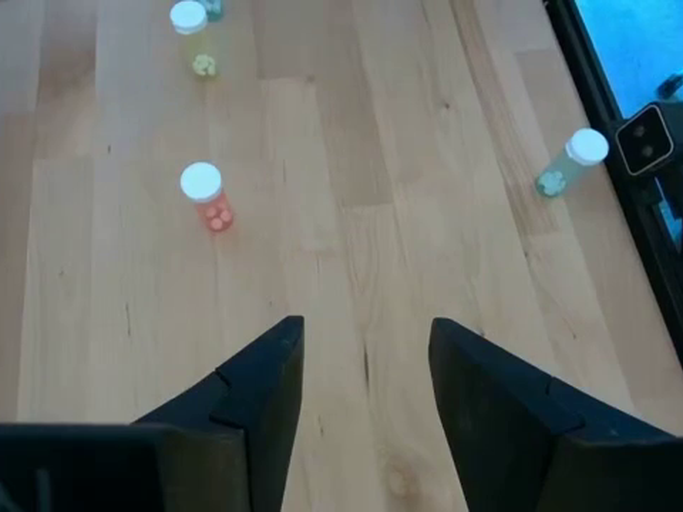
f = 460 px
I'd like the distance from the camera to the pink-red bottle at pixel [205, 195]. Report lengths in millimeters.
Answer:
298 mm
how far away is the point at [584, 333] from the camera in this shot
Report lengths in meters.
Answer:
0.348 m
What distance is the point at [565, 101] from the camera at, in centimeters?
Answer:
42.2 cm
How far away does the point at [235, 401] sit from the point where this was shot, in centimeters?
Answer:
6.5 cm
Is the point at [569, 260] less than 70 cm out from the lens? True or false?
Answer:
true
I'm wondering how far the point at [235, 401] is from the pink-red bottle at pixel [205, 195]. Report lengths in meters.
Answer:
0.252 m
